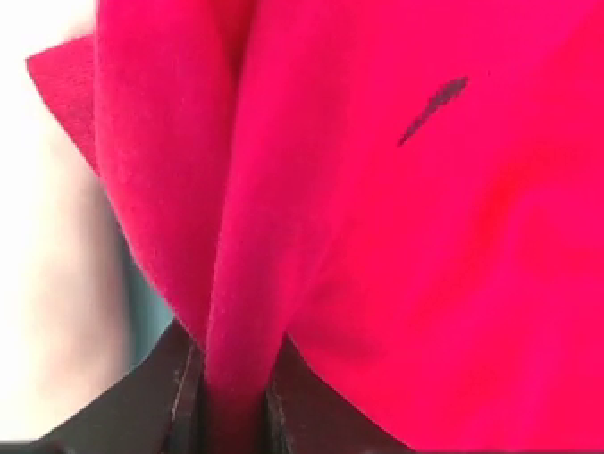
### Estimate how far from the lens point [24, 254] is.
It's about 18 centimetres away.

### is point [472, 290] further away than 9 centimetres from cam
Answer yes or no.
yes

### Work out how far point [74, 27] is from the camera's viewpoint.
It's 17 centimetres away.

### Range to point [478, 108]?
It's 15 centimetres away.

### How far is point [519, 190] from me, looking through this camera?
The camera is 16 centimetres from point [519, 190].

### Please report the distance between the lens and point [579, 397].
That's 17 centimetres.

